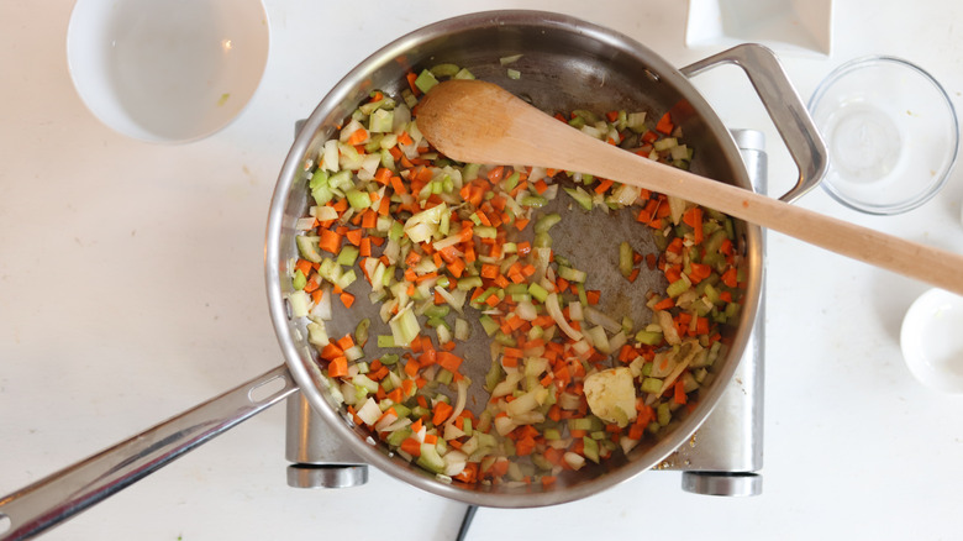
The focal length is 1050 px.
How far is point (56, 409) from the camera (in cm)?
67.8
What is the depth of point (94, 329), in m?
0.680
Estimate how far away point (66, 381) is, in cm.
67.9
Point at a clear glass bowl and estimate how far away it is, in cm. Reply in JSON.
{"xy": [885, 134], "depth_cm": 71.3}
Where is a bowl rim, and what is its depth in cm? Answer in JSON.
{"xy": [951, 116], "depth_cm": 69.8}
